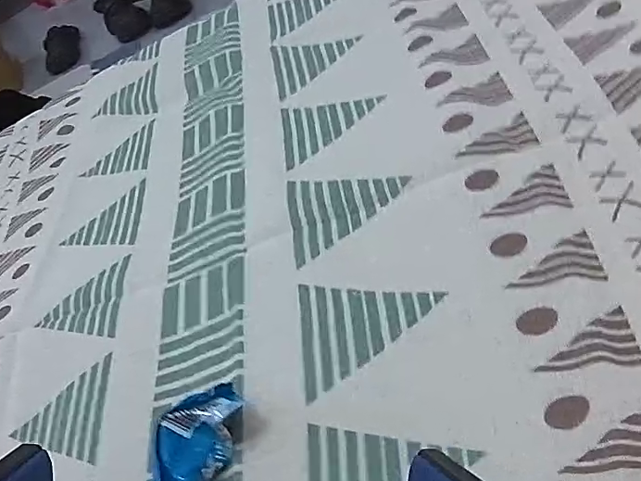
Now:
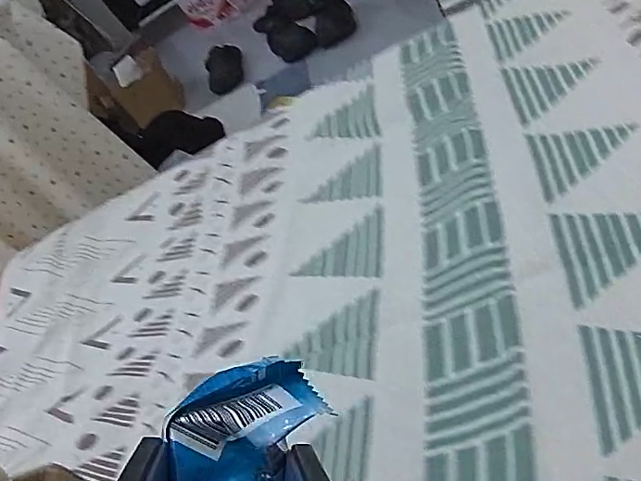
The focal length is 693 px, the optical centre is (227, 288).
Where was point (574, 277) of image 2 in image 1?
[301, 239]
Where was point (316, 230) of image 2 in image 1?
[87, 202]
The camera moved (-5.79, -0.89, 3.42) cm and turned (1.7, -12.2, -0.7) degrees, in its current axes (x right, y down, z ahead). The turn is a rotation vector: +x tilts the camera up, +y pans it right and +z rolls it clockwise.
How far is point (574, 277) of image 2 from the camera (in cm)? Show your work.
Same point in image 1: (301, 239)
Lens distortion: too large to triangulate
Depth by eye ≈ 31.5 cm
